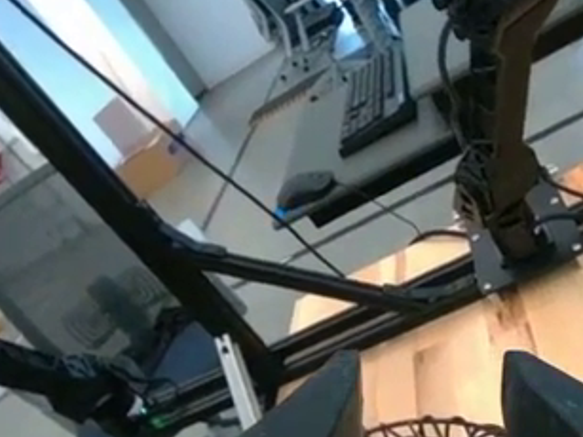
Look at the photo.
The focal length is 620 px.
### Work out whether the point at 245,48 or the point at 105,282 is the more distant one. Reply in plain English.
the point at 245,48

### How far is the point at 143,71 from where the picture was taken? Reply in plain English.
I'd estimate 563 cm.

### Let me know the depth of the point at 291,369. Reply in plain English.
79 cm, roughly.

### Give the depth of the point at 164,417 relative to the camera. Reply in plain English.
Maybe 89 cm.

